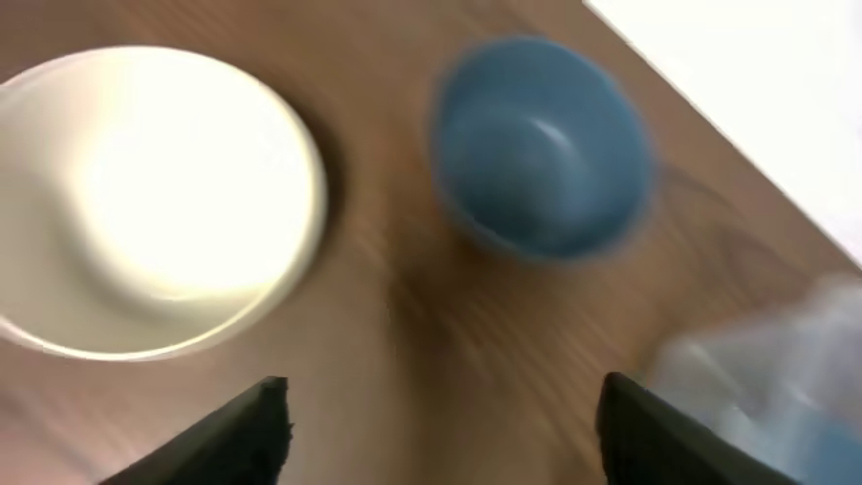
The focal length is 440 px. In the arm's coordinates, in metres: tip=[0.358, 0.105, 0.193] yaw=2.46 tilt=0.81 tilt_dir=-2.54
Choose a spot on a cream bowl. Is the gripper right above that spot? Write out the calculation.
Cream bowl: pixel (148, 202)
Where the gripper would land: (339, 387)
Offset right in the image ≈ -0.130 m
Offset up in the image ≈ 0.111 m
Image right, in the arm's axes = (cos(yaw), sin(yaw)) = (cos(2.46), sin(2.46)) = (-0.777, 0.630)
Image up, in the arm's axes = (-sin(yaw), cos(yaw)) = (-0.630, -0.777)
Move = offset right * image right + offset up * image up = -0.130 * (-0.777, 0.630) + 0.111 * (-0.630, -0.777) = (0.031, -0.168) m
Target = tip + move = (0.358, 0.105) + (0.031, -0.168) = (0.389, -0.063) m
Distance to move = sqrt(0.031^2 + (-0.168)^2) = 0.171 m
Lined up (within 0.02 m)? 0.171 >= 0.02, so no
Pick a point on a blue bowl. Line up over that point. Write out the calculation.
Blue bowl: pixel (542, 148)
Where the gripper would land: (339, 387)
Offset right in the image ≈ 0.152 m
Offset up in the image ≈ 0.193 m
Image right, in the arm's axes = (cos(yaw), sin(yaw)) = (cos(2.46), sin(2.46)) = (-0.777, 0.630)
Image up, in the arm's axes = (-sin(yaw), cos(yaw)) = (-0.630, -0.777)
Move = offset right * image right + offset up * image up = 0.152 * (-0.777, 0.630) + 0.193 * (-0.630, -0.777) = (-0.240, -0.054) m
Target = tip + move = (0.358, 0.105) + (-0.240, -0.054) = (0.118, 0.051) m
Distance to move = sqrt((-0.240)^2 + (-0.054)^2) = 0.246 m
Lined up before the move (within 0.02 m)? 0.246 >= 0.02, so no
